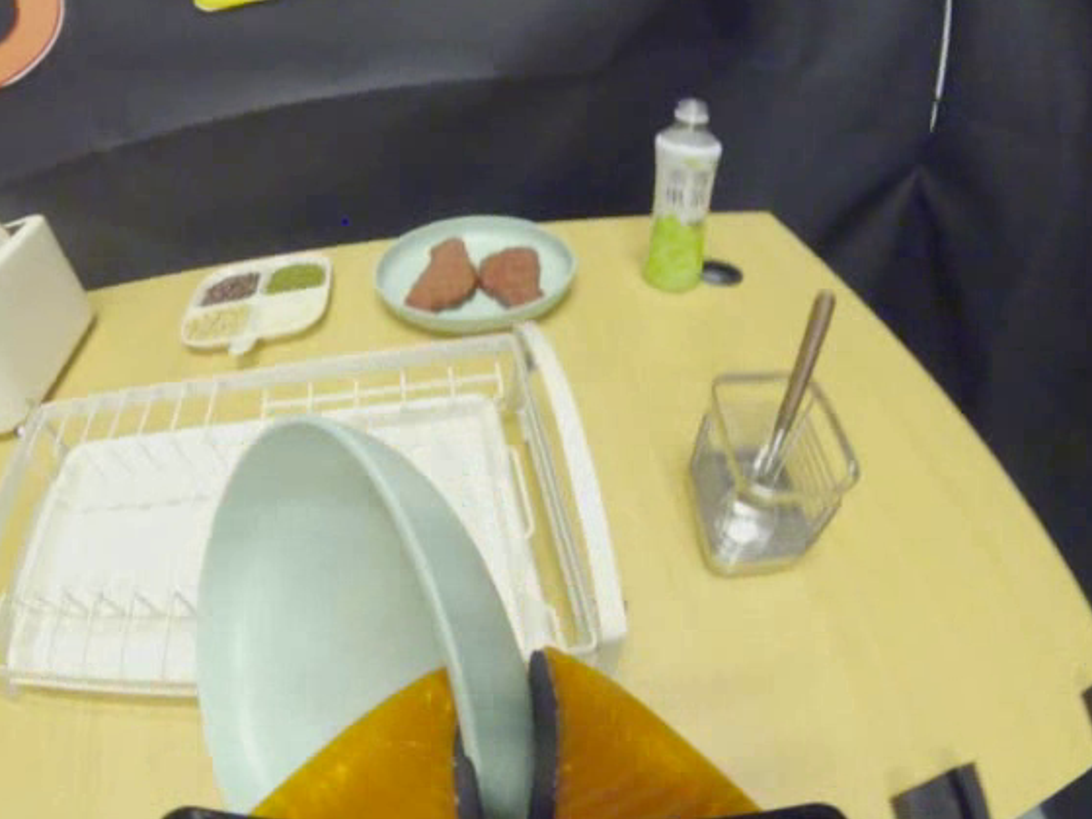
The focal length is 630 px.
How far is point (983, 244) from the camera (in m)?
0.74
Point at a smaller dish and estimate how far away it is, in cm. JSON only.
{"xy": [264, 297], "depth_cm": 64.3}
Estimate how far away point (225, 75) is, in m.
0.61
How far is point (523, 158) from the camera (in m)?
0.77
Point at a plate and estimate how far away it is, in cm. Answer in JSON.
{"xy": [488, 234], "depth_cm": 71.4}
